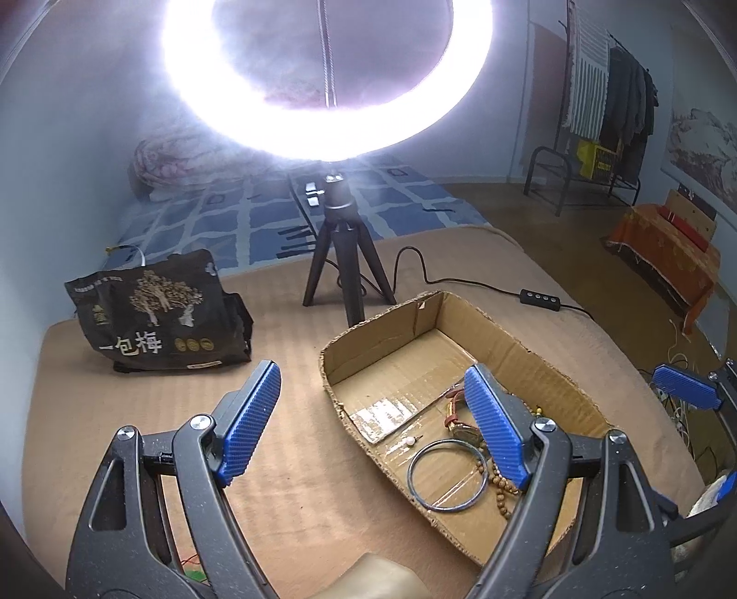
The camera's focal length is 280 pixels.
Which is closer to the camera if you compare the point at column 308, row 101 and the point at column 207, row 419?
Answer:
point at column 207, row 419
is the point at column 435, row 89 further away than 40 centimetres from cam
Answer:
No.
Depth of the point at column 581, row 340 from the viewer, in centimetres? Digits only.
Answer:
32.6
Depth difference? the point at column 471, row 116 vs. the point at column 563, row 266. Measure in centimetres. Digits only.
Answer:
41.4
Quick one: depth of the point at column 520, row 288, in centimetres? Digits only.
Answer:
41.8
